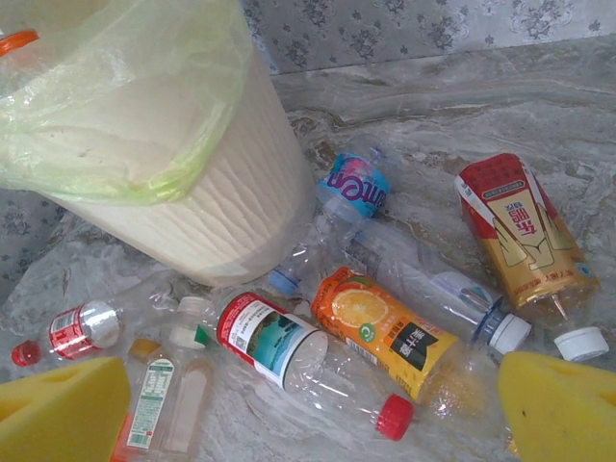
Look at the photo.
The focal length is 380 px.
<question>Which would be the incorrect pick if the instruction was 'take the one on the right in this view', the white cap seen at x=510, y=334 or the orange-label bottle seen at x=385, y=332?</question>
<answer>the orange-label bottle</answer>
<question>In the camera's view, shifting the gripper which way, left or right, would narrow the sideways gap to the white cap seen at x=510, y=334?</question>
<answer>right</answer>
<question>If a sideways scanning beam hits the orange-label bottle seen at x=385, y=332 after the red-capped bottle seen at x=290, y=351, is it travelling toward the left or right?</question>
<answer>right</answer>
